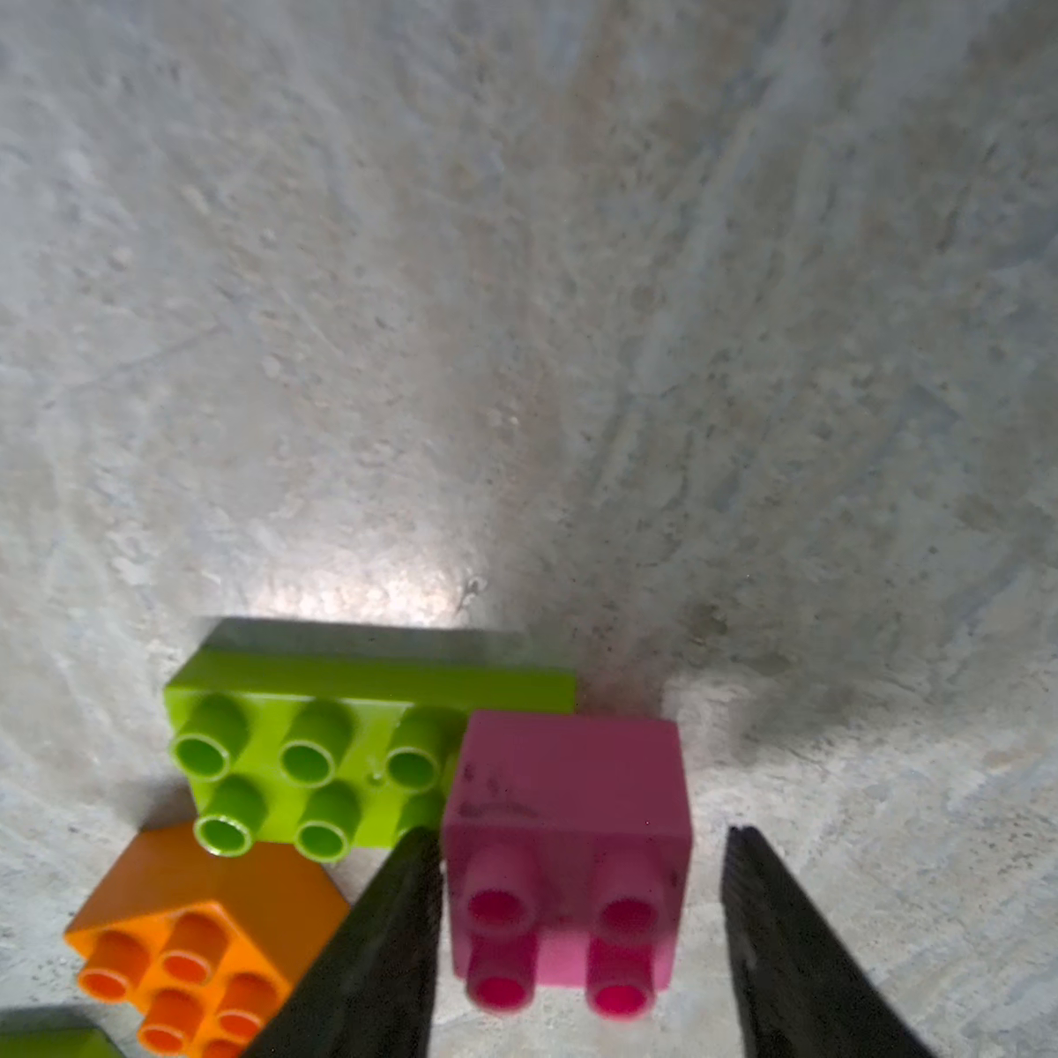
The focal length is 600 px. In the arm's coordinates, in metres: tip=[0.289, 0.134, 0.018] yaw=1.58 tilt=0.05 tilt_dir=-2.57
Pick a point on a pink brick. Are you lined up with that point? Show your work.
Pink brick: pixel (568, 835)
Spot straight below the gripper: (577, 861)
Gap right in the picture: about -0.001 m
Gap up in the picture: about 0.021 m
Picture right, in the arm's axes = (cos(yaw), sin(yaw)) = (cos(1.58), sin(1.58)) = (-0.009, 1.000)
Picture up, in the arm's axes = (-sin(yaw), cos(yaw)) = (-1.000, -0.009)
Move = gap right * picture right + gap up * picture up = -0.001 * (-0.009, 1.000) + 0.021 * (-1.000, -0.009) = (-0.021, -0.001) m
Target = tip + move = (0.289, 0.134) + (-0.021, -0.001) = (0.268, 0.133) m
Length of the move = sqrt((-0.021)^2 + (-0.001)^2) = 0.021 m
Lined up (within 0.02 m)? 0.021 >= 0.02, so no
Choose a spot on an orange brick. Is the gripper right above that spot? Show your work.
Orange brick: pixel (197, 935)
Spot straight below the gripper: (577, 861)
Gap right in the picture: about -0.063 m
Gap up in the picture: about -0.014 m
Picture right, in the arm's axes = (cos(yaw), sin(yaw)) = (cos(1.58), sin(1.58)) = (-0.009, 1.000)
Picture up, in the arm's axes = (-sin(yaw), cos(yaw)) = (-1.000, -0.009)
Move = gap right * picture right + gap up * picture up = -0.063 * (-0.009, 1.000) + (-0.014) * (-1.000, -0.009) = (0.015, -0.063) m
Target = tip + move = (0.289, 0.134) + (0.015, -0.063) = (0.304, 0.071) m
Length of the move = sqrt(0.015^2 + (-0.063)^2) = 0.065 m
Lined up (within 0.02 m)? 0.065 >= 0.02, so no
